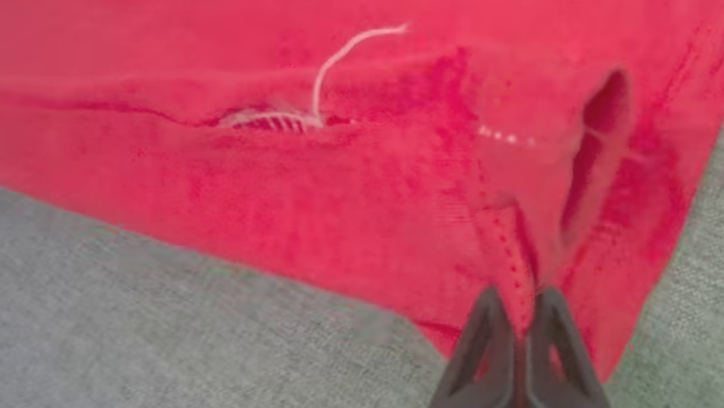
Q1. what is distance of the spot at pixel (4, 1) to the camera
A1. 20.6 cm from the camera.

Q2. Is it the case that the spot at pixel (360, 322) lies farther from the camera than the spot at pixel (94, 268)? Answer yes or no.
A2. No.

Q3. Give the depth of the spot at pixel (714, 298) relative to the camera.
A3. Its depth is about 11.5 cm.

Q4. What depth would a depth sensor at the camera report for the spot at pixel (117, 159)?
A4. I'd estimate 17.2 cm.

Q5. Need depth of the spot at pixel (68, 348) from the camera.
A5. About 17.1 cm from the camera.

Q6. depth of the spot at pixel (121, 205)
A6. Around 17.0 cm.

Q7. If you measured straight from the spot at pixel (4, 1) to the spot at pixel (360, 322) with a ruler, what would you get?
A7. Straight line: 15.0 cm.

